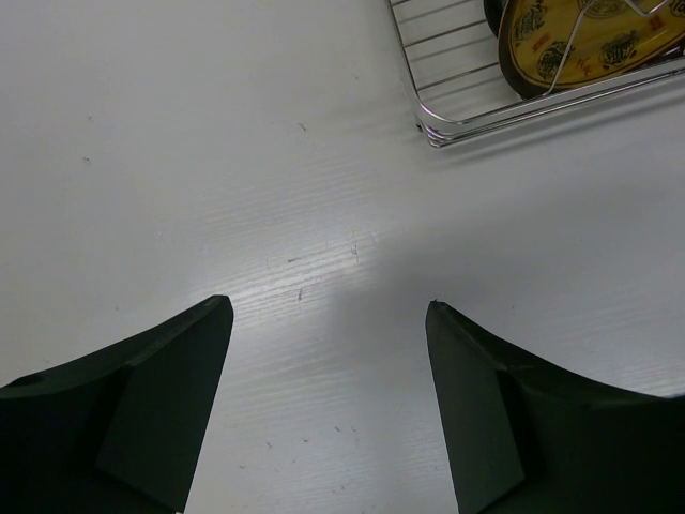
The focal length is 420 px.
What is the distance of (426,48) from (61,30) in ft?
0.916

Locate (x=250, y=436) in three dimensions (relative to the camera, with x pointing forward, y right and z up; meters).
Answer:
(0.302, -0.066, -0.126)

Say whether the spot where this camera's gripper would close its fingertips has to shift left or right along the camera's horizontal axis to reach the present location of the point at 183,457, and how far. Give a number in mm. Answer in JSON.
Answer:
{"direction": "left", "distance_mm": 36}

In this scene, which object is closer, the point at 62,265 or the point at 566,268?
the point at 566,268

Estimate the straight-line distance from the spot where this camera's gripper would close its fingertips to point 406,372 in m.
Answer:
0.164

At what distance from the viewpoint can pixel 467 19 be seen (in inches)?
11.56

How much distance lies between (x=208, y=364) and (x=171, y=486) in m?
0.035

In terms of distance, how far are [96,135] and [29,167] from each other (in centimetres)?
6.0

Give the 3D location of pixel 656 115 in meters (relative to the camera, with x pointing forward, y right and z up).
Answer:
(0.281, 0.213, 0.099)

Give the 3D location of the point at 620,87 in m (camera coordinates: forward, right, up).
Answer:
(0.274, 0.183, 0.115)

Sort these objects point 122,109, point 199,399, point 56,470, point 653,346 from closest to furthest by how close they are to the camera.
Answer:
point 56,470 < point 199,399 < point 653,346 < point 122,109

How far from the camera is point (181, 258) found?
0.310 m

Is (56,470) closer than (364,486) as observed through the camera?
Yes

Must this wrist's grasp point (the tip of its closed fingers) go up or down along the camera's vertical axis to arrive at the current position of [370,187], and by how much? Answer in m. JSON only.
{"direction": "up", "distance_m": 0.068}

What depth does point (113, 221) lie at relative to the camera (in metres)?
0.315

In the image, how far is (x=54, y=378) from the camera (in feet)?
0.252

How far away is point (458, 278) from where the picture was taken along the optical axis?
0.956 feet

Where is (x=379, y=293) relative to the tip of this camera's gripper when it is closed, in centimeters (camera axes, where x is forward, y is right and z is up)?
(14.6, 3.2, -0.6)

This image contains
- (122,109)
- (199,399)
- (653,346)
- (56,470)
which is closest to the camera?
(56,470)

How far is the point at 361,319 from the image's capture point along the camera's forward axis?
29.7 cm

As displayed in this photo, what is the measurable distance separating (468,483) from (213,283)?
0.801 feet

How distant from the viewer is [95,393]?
7.2cm

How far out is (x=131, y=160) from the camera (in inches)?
12.39

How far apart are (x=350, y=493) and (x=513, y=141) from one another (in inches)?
10.66

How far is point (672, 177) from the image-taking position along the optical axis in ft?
0.917

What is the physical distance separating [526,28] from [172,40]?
24.7cm

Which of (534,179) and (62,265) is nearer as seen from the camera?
(534,179)
